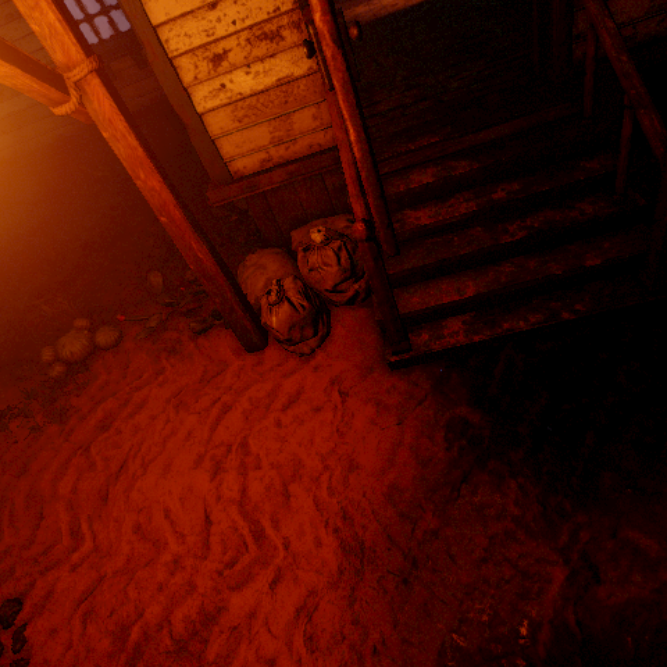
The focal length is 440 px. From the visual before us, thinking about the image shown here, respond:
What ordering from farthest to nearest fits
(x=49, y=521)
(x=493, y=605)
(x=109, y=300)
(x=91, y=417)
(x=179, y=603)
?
(x=109, y=300) → (x=91, y=417) → (x=49, y=521) → (x=179, y=603) → (x=493, y=605)

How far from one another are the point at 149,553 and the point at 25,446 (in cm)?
183

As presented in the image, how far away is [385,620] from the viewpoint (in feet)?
7.28

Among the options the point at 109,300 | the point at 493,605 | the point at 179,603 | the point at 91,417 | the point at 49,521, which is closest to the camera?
the point at 493,605

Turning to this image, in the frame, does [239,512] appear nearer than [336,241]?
Yes

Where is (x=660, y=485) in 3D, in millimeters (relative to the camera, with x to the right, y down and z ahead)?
(1568, 717, 2228)

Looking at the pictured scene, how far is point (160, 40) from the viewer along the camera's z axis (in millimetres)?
3016

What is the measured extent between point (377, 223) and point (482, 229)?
1.16 meters

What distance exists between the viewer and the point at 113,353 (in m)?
4.35

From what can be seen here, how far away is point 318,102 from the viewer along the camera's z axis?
3.38 meters

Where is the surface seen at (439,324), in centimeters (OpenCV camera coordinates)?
(74, -8, 314)

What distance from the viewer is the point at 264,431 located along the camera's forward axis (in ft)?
10.4

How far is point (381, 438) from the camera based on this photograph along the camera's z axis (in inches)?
112

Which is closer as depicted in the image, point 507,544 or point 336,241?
point 507,544

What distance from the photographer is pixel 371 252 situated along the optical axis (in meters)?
2.46

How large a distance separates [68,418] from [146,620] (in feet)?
6.69

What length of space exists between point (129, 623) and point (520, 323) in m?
2.91

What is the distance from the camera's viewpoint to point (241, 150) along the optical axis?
363cm

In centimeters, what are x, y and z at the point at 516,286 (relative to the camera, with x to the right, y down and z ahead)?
(121, -32, 295)

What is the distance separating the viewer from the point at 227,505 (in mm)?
2855

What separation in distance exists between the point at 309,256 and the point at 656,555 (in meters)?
2.65

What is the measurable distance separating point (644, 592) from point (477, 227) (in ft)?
7.25

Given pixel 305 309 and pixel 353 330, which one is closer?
pixel 305 309
